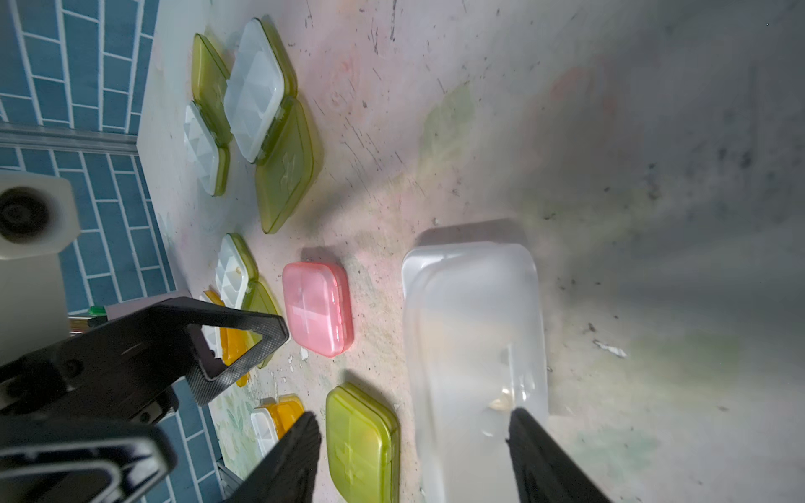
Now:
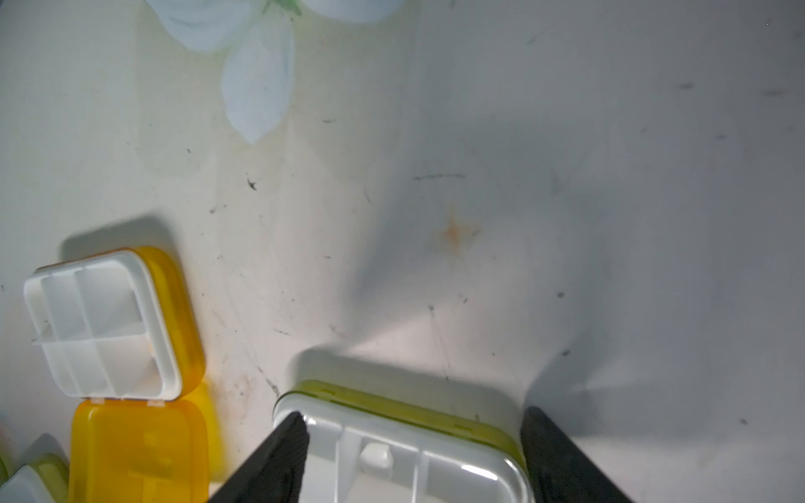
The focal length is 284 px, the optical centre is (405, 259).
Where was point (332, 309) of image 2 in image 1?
out of view
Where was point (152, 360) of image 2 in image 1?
out of view
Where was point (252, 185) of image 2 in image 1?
out of view
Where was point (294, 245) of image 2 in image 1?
out of view
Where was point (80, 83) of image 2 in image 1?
out of view
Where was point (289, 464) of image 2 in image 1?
on the gripper
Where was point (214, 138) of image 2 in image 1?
out of view
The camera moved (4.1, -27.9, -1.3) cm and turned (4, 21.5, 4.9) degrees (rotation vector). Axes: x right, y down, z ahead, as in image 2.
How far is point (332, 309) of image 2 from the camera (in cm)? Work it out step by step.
Same point in image 1: out of view, so can't triangulate
Estimated depth ≈ 11.3 cm
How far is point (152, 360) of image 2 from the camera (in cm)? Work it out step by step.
Same point in image 1: out of view, so can't triangulate
Estimated depth ≈ 12.8 cm
